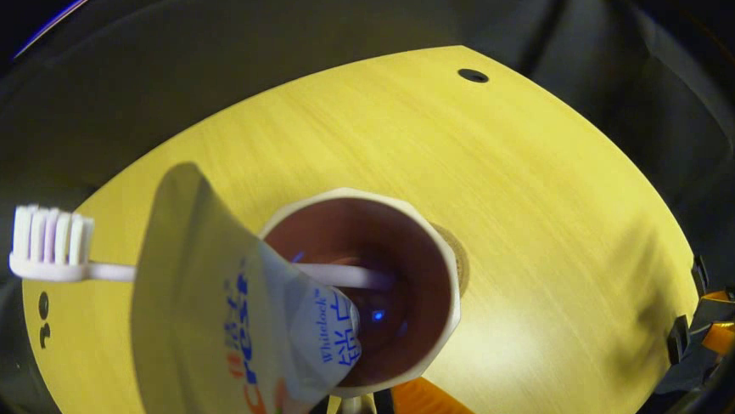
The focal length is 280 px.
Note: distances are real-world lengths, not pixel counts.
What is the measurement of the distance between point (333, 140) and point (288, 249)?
0.216 m

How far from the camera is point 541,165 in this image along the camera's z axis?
296 mm

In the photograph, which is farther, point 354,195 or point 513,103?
point 513,103

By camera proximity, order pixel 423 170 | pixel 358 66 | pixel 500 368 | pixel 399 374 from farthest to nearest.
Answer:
pixel 358 66 > pixel 423 170 > pixel 500 368 > pixel 399 374

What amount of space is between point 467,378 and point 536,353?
74mm

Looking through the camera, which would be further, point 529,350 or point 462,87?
point 462,87

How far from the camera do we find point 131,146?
0.252 m

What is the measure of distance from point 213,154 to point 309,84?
18.1 centimetres

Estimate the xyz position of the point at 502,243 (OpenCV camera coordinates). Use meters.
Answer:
(0.131, 0.036, 0.236)

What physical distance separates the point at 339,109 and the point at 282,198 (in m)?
0.161

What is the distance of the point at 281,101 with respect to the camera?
0.342 m

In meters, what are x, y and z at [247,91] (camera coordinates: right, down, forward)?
(-0.161, -0.188, 0.321)

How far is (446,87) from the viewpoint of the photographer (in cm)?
37.2

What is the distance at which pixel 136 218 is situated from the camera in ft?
0.789

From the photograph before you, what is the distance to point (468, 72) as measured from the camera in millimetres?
410

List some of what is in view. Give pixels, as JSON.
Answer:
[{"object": "cup", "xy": [366, 298]}]

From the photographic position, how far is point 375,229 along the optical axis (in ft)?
0.378

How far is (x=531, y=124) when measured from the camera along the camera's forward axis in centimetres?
34.2
